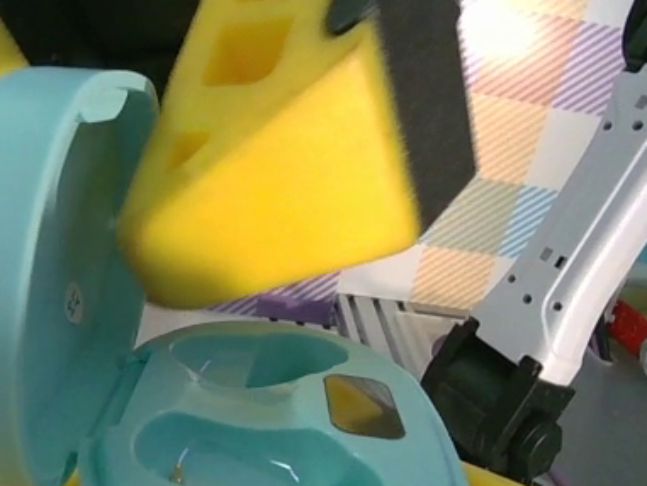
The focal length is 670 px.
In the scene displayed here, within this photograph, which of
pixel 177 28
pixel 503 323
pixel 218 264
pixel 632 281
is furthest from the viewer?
pixel 632 281

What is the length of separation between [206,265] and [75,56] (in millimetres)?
96

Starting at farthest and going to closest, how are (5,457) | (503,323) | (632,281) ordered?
(632,281), (503,323), (5,457)

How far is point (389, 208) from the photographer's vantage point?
0.086 m

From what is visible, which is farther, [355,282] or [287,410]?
[355,282]

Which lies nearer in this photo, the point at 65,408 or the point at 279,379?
the point at 65,408

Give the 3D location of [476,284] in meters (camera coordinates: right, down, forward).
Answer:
(0.179, 0.049, 0.804)

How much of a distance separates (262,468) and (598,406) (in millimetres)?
687

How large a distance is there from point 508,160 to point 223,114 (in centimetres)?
70.3

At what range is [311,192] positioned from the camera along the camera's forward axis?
0.080 meters

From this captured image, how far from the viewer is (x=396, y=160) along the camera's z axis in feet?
0.269

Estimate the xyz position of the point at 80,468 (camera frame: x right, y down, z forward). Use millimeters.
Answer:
(-24, 22, 64)

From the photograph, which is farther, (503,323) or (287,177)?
(503,323)

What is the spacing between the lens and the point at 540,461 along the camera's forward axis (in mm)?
421

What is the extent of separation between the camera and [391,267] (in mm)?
777

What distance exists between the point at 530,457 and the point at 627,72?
0.242 m

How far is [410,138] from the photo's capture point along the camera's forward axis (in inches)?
3.31

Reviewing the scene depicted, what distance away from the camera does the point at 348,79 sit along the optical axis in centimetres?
7.4

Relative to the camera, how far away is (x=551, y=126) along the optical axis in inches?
28.90

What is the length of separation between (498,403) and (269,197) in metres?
0.368

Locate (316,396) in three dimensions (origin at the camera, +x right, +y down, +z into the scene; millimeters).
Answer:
(-1, 18, 80)

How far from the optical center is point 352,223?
0.279 ft

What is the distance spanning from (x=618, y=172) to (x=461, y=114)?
1.110ft
